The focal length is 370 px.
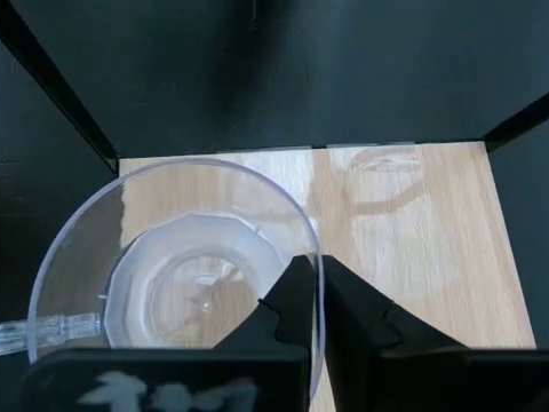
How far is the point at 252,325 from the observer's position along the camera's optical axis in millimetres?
65

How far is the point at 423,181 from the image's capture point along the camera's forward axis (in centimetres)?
17.8

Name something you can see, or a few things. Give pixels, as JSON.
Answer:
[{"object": "clear glass cup", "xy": [167, 275]}]

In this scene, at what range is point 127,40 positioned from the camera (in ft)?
0.710

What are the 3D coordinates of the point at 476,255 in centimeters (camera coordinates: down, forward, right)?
(2.4, 17.4, 9.6)

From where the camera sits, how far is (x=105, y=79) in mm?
211

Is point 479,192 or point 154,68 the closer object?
point 479,192

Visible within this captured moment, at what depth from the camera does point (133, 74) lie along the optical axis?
0.699ft

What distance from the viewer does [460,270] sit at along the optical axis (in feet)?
0.563

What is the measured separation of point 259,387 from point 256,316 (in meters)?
0.034

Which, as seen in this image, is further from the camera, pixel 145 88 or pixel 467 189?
pixel 145 88

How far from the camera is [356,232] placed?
0.169 metres

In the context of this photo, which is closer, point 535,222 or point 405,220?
point 405,220

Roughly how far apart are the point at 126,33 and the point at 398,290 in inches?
8.08

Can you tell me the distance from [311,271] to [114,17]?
0.681 ft

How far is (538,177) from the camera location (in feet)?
0.787

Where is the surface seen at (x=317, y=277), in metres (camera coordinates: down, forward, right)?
(0.017, 0.091, 0.010)

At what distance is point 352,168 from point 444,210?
49 mm
